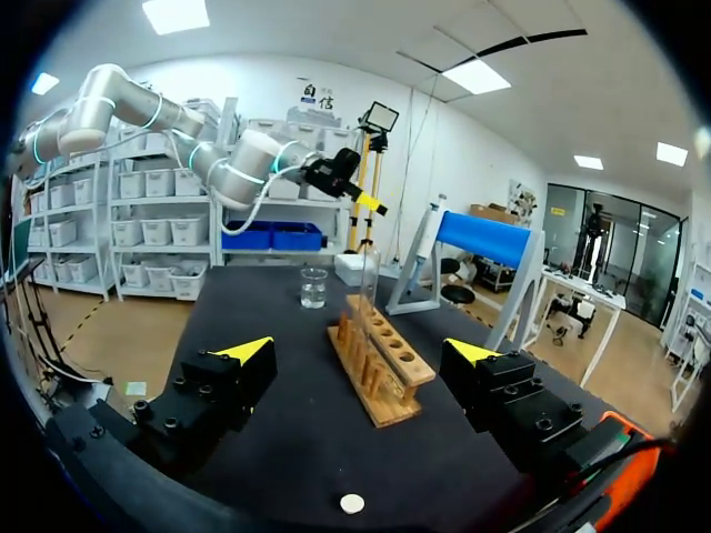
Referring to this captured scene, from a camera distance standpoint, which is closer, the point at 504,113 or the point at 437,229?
the point at 437,229

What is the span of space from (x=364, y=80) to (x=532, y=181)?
419.4 cm

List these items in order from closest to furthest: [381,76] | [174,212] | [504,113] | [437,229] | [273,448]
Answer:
[273,448]
[437,229]
[174,212]
[381,76]
[504,113]

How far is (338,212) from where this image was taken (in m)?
2.482

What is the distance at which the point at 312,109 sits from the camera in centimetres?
210.5

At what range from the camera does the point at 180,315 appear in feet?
4.849

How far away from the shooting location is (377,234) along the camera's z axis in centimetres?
280.2

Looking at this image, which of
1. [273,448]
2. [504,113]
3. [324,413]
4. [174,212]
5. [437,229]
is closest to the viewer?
[273,448]

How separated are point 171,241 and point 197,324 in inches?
71.24

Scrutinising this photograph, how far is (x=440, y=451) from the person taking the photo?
8.08 inches

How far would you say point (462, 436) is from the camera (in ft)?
0.735

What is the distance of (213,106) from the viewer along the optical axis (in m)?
1.406

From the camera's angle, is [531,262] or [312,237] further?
[312,237]

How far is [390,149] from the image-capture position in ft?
8.409

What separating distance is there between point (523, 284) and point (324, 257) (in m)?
2.279

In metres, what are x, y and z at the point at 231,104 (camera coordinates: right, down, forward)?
(-1.035, -1.242, 1.375)

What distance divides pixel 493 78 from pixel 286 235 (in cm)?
267.4

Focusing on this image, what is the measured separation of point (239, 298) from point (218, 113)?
2004mm

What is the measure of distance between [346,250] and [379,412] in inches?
70.71

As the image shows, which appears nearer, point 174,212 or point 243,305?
point 243,305

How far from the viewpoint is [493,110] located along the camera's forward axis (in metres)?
2.439

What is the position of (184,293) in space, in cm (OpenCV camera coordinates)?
(-145.3, 28.8, 153.5)

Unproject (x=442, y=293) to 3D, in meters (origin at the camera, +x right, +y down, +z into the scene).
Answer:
(0.709, 0.298, 1.915)
